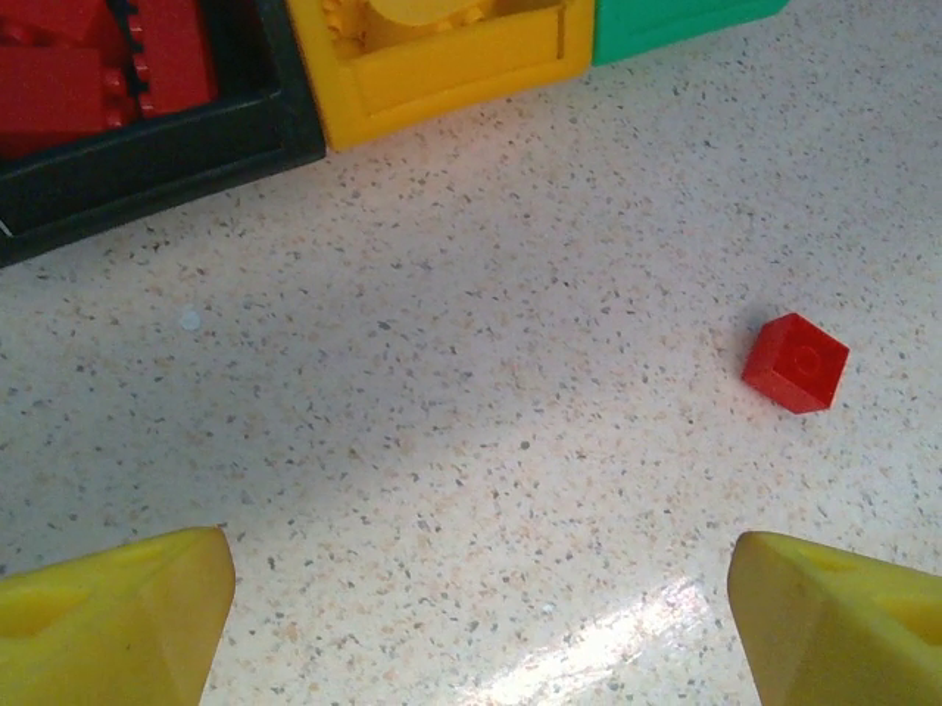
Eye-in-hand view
Rotating the image by a half turn, which half holds the black container at [77, 190], right or left?
Right
Want the black container at [77, 190] closer to the image centre? Push it from which side, left or right?
Left
